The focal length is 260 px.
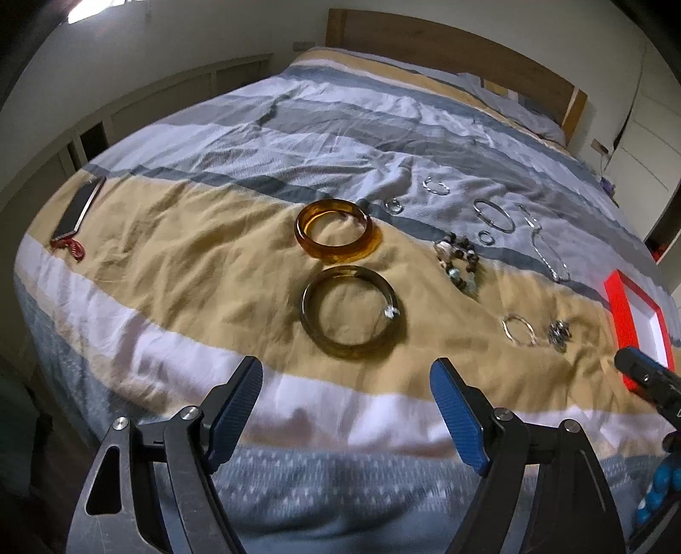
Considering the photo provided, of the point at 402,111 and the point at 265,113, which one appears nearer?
the point at 265,113

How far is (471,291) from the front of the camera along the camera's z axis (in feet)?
0.73

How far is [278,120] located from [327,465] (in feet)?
1.77

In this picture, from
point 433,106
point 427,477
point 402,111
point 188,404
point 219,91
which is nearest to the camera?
point 427,477

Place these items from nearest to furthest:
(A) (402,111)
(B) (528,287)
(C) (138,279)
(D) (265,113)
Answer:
(C) (138,279) < (B) (528,287) < (D) (265,113) < (A) (402,111)

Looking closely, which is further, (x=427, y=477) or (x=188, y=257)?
(x=188, y=257)

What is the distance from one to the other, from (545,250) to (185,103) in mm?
1607

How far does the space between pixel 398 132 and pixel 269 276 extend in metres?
0.42

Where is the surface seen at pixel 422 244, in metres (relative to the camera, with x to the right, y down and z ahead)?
(0.076, -0.046, 0.252)

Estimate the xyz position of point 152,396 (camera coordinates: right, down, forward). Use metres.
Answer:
(-0.140, 0.076, 0.140)

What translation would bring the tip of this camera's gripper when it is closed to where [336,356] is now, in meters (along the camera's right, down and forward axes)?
(-0.006, 0.011, 0.051)

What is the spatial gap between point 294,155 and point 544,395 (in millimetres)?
403

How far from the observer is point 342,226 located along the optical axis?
253 mm

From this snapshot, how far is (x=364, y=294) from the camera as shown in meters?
0.21

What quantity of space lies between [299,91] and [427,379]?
812 millimetres

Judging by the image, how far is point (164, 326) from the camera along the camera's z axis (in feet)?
0.58

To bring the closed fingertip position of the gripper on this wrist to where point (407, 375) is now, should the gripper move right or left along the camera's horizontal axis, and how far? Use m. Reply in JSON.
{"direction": "right", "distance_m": 0.042}

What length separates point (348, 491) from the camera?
108mm

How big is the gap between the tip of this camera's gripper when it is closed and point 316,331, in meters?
0.06

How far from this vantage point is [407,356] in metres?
0.18

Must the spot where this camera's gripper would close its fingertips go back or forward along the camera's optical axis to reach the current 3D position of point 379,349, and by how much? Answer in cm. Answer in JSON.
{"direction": "forward", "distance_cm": 5.6}

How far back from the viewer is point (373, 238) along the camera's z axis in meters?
0.25

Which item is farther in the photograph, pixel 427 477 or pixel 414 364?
pixel 414 364

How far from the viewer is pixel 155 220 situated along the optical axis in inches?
9.22

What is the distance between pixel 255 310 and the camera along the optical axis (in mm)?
192

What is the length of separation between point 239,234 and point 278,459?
19.8 cm

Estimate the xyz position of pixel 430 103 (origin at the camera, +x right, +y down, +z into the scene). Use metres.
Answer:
(0.317, -0.700, 0.762)
